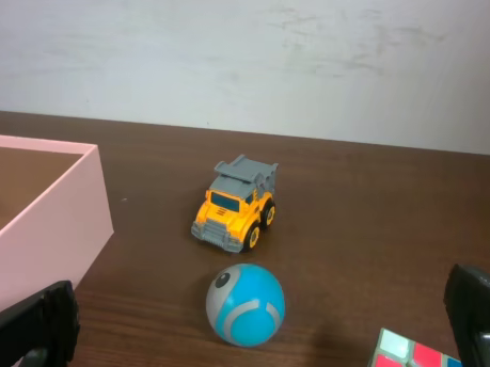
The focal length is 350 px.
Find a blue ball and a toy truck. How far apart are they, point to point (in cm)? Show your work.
Blue ball: at (246, 302), depth ≈ 23.7 cm
Toy truck: at (237, 212), depth ≈ 33.7 cm
Difference in the image plane ≈ 5.1 cm
Depth difference = 33.7 − 23.7 = 10.0 cm
Total distance = √(difference in the image plane² + depth difference²) = √(5.1² + 10.0²) = 11.2 cm
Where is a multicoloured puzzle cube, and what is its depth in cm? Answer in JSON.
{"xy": [408, 350], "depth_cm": 20.7}
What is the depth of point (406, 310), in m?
0.303
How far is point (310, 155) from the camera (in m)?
0.558
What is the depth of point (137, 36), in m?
0.566
